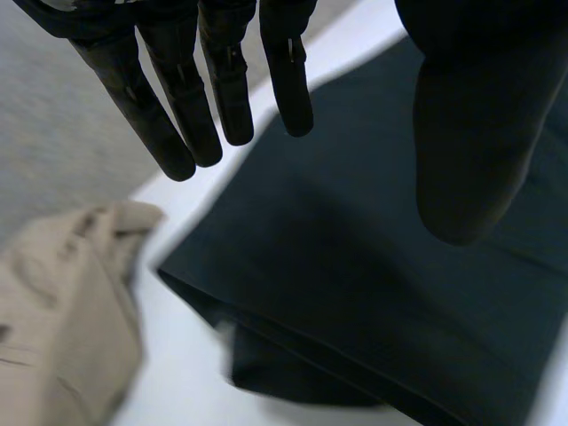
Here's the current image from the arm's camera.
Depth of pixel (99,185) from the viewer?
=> 66.2 cm
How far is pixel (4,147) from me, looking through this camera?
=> 56.6 cm
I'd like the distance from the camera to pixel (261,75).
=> 76.1 cm
